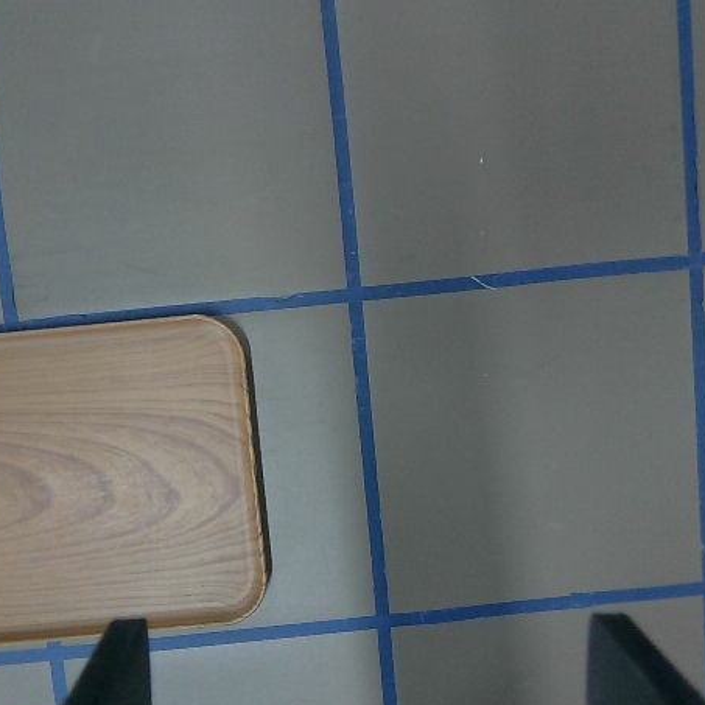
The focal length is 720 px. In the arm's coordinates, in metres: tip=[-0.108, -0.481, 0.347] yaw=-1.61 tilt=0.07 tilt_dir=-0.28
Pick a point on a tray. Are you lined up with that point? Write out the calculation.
Tray: pixel (49, 483)
Where the gripper would land: (321, 434)
Gap right in the image ≈ -0.197 m
Gap up in the image ≈ -0.031 m
Image right, in the arm's axes = (cos(yaw), sin(yaw)) = (cos(-1.61), sin(-1.61)) = (-0.039, -0.999)
Image up, in the arm's axes = (-sin(yaw), cos(yaw)) = (0.999, -0.039)
Move = gap right × image right + gap up × image up = -0.197 × (-0.039, -0.999) + (-0.031) × (0.999, -0.039) = (-0.023, 0.198) m
New position = tip + move = (-0.108, -0.481) + (-0.023, 0.198) = (-0.131, -0.283) m
Distance to move = √((-0.023)² + 0.198²) = 0.199 m
Lined up (within 0.02 m)? 0.199 ≥ 0.02, so no
